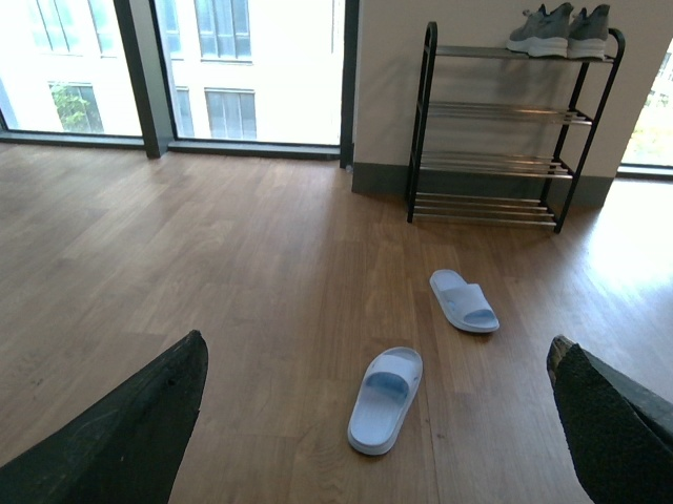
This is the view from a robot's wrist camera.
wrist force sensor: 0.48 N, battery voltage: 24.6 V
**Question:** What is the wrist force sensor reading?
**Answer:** 0.48 N

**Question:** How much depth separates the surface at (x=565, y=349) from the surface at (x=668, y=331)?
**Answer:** 77.0 centimeters

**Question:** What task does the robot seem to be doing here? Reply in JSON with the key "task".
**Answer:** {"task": "tidying footwear, probably by putting it on the rack"}

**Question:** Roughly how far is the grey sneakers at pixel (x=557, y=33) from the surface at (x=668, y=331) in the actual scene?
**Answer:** 72.0 centimeters

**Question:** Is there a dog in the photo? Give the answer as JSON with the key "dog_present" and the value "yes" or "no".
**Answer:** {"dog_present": "no"}

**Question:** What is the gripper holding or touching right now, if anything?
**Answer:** Nothing

